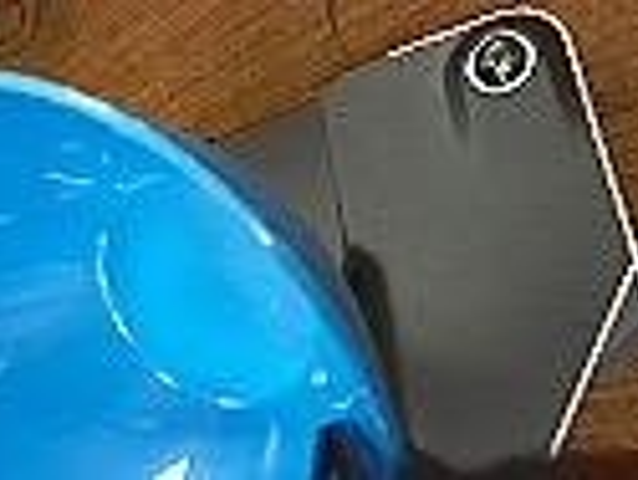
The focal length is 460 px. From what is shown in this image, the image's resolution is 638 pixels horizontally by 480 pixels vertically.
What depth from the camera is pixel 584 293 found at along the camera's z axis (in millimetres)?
377

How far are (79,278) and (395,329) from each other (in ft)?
1.069

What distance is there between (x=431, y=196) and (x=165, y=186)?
33.5 cm

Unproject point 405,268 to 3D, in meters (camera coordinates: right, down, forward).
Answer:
(0.081, 0.027, 0.445)

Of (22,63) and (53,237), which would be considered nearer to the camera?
(53,237)

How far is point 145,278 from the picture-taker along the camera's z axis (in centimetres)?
16.8

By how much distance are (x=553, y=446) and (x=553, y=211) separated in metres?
0.187

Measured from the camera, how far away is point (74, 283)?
16.5cm

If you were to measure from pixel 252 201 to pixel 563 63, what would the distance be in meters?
0.413

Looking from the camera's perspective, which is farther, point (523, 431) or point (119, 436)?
point (523, 431)

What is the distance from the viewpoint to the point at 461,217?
0.431 metres

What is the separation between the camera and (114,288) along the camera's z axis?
0.171 meters

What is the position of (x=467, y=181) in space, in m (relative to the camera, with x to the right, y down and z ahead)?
(0.134, -0.054, 0.432)

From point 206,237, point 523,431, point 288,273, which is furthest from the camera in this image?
point 523,431

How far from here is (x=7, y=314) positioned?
0.507 ft

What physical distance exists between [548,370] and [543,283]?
6.9 cm

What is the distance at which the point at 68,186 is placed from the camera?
144mm

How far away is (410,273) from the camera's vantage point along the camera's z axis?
44.3 cm

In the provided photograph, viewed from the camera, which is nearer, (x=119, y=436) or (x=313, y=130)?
(x=119, y=436)

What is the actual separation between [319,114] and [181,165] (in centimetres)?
49.5

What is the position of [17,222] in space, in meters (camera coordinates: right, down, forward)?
(-0.101, -0.006, 0.148)

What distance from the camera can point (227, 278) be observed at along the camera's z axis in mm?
159

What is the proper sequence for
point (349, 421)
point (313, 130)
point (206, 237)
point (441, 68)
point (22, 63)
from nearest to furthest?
1. point (349, 421)
2. point (206, 237)
3. point (441, 68)
4. point (313, 130)
5. point (22, 63)
